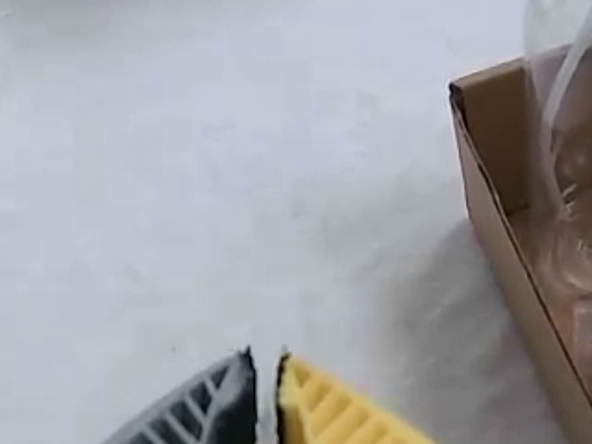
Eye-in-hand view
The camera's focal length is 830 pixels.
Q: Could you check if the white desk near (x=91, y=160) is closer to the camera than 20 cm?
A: No
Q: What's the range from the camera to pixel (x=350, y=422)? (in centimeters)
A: 12.0 cm
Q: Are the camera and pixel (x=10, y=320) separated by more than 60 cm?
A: No
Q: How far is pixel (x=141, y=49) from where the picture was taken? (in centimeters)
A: 34.3 cm
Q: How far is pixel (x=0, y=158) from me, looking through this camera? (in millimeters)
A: 315 mm
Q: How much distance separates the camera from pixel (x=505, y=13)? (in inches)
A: 12.1 in
